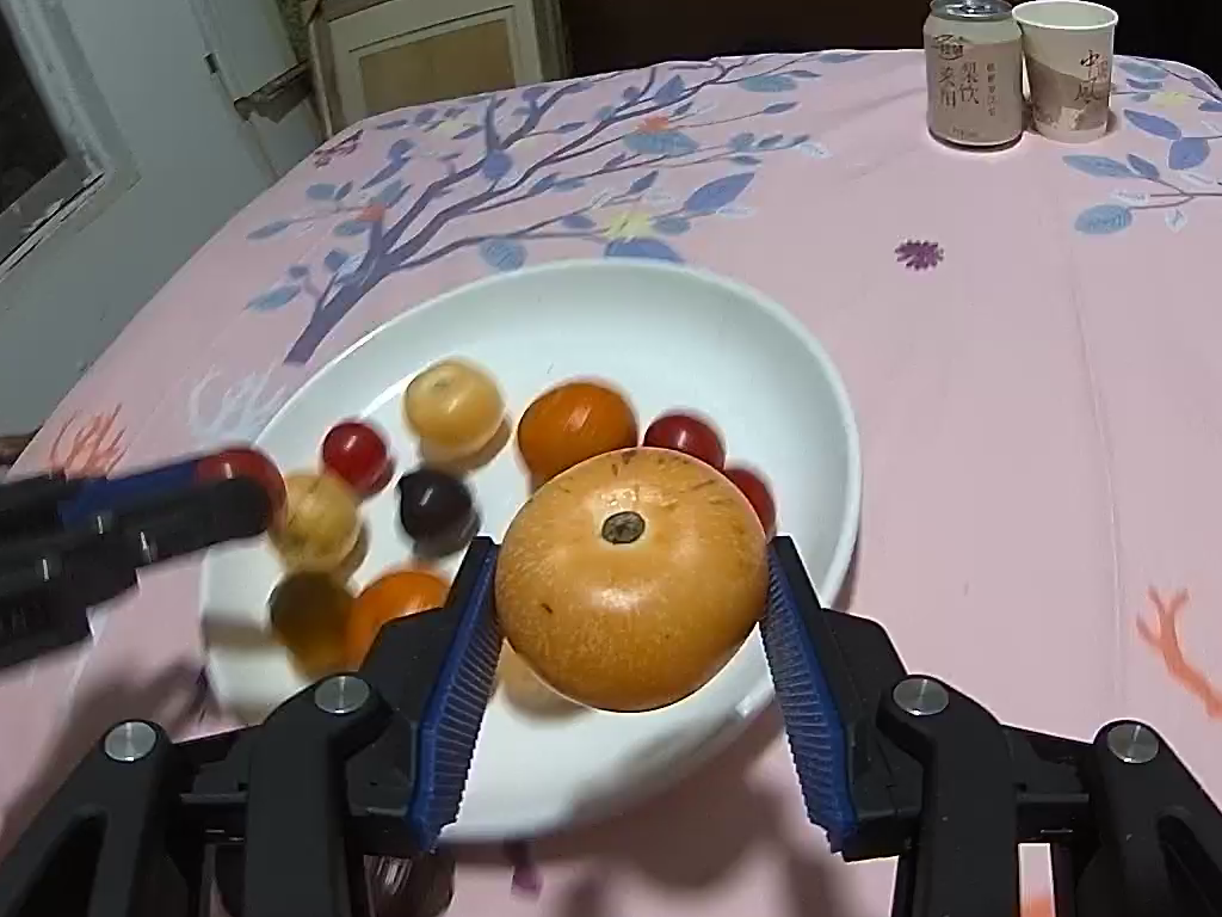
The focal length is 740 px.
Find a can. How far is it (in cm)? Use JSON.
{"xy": [971, 38], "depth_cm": 38.0}
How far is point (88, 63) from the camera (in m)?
1.054
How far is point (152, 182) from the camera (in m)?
1.251
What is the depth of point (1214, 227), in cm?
30.8
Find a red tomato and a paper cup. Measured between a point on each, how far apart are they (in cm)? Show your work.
Red tomato: pixel (699, 432), depth ≈ 25.7 cm
Paper cup: pixel (1063, 34), depth ≈ 36.0 cm
Difference in the image plane ≈ 33.0 cm
Depth difference = 36.0 - 25.7 = 10.3 cm
Straight-line distance = √(difference in the image plane² + depth difference²) = √(33.0² + 10.3²) = 34.6 cm
